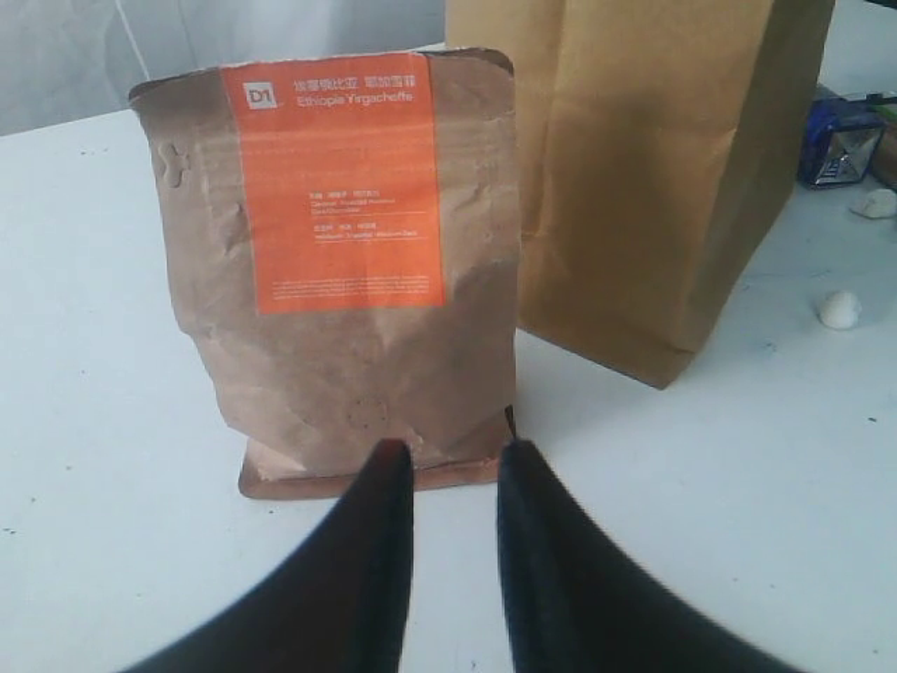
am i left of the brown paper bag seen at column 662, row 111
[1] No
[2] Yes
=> 2
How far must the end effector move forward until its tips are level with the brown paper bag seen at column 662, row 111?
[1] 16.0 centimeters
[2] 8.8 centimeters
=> 1
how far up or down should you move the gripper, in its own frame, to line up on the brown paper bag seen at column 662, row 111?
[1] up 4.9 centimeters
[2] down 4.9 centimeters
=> 1
